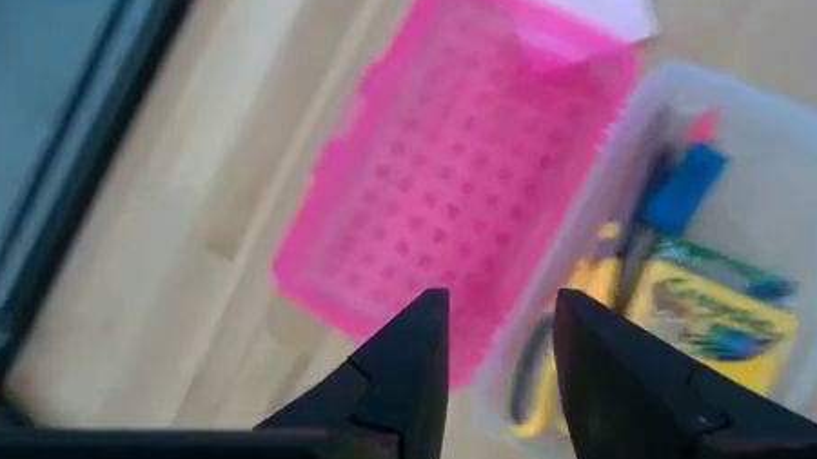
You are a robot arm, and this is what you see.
- fingertip-to-yellow-green crayon box seen at (714, 300) lateral offset (centimeters; positive means right): 11.5
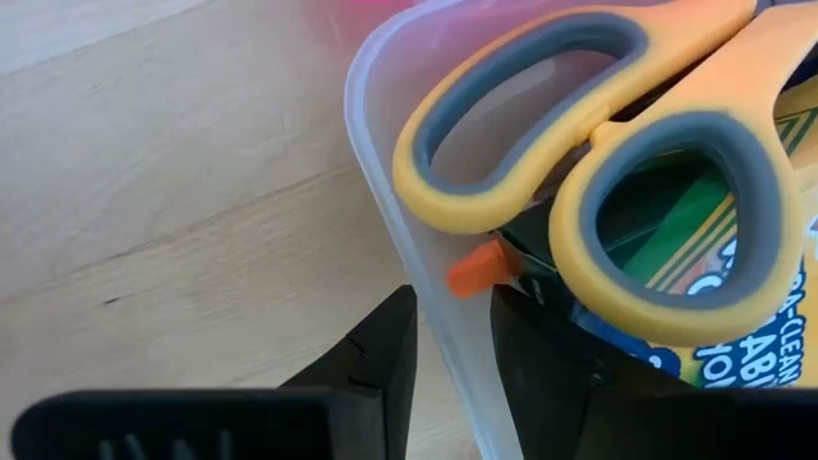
- fingertip-to-crayon box seen at (757, 355) lateral offset (centimeters; use signs: + is right): 5.9
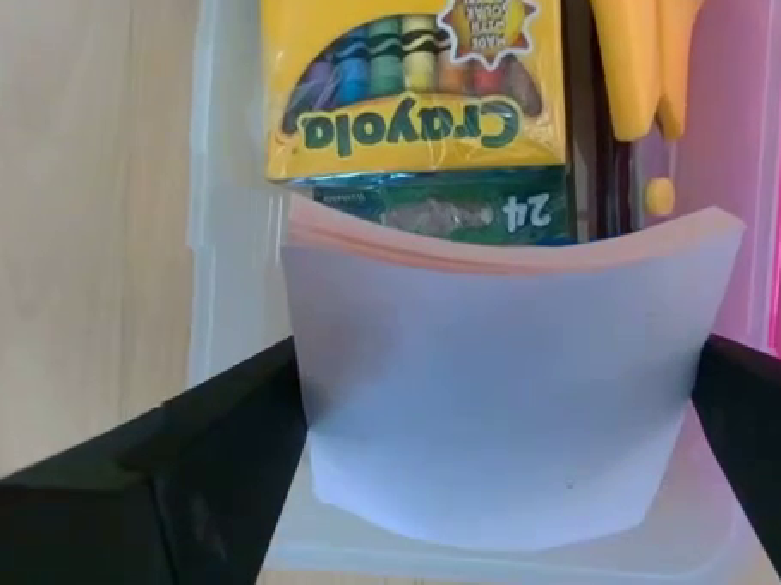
- fingertip-to-yellow-handled scissors seen at (646, 38) lateral offset (centimeters; use signs: + is right): 3.5
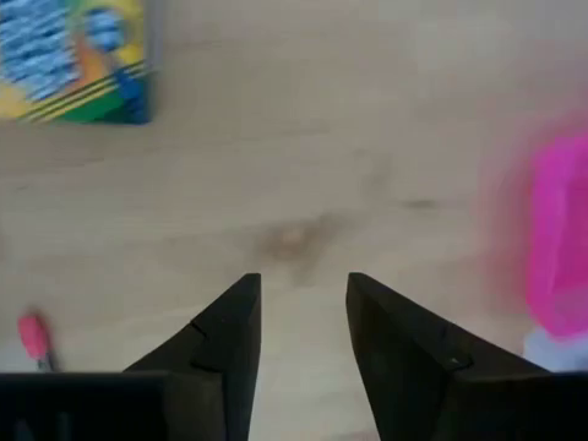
- fingertip-to-crayon box seen at (17, 55) lateral offset (centimeters; use signs: + is right): -10.2
